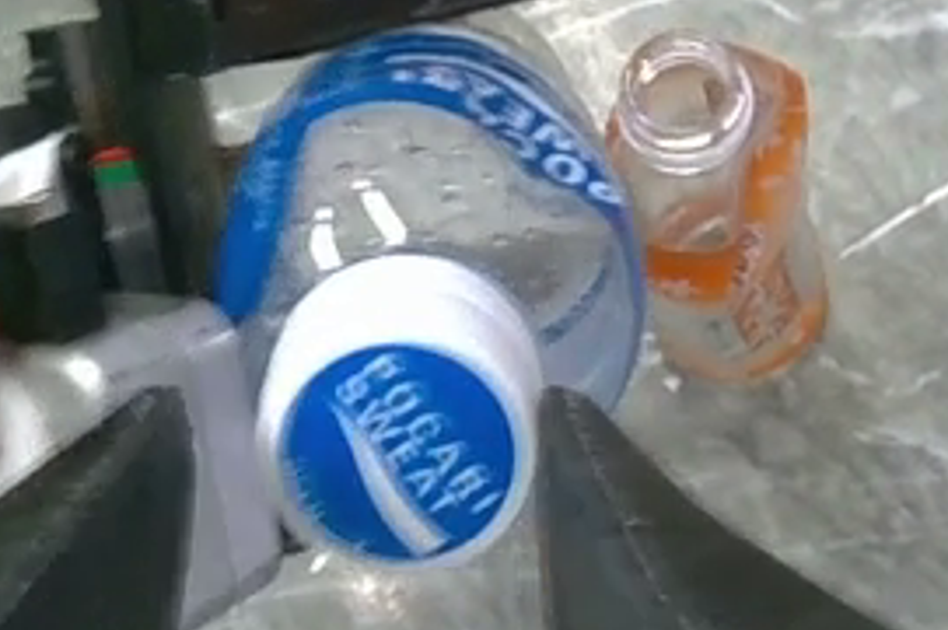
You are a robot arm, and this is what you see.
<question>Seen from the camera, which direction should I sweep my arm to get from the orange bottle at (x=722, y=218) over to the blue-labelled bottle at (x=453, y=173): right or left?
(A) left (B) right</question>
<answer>(A) left</answer>
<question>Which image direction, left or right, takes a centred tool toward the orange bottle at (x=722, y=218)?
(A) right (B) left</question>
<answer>(A) right</answer>
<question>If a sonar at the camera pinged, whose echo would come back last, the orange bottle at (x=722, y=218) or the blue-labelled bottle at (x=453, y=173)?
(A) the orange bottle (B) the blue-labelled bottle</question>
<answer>(A) the orange bottle</answer>
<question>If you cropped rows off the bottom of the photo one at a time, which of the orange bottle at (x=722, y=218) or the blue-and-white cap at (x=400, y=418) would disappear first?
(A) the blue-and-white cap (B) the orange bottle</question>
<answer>(A) the blue-and-white cap</answer>
